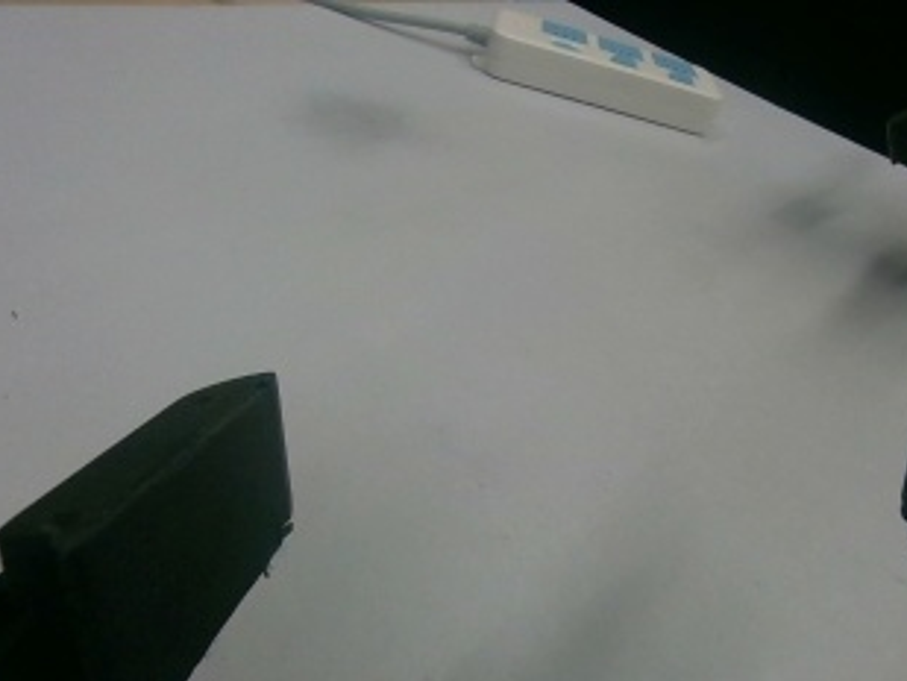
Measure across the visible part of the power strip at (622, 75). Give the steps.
True span ≈ 16.4 cm
Edges: (488, 38), (720, 103)
Span in the image = √((720 − 488)² + (103 − 38)²) = 241 px
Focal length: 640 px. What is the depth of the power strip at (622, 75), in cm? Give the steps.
Depth = focal length × true span / span in the image = 640 × 16.4 / 241 = 43.6 cm
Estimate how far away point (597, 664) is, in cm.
15.3
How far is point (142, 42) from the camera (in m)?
0.336
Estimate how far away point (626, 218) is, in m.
0.331
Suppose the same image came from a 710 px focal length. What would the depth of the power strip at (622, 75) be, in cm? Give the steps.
Depth = focal length × true span / span in the image = 710 × 16.4 / 241 = 48.3 cm
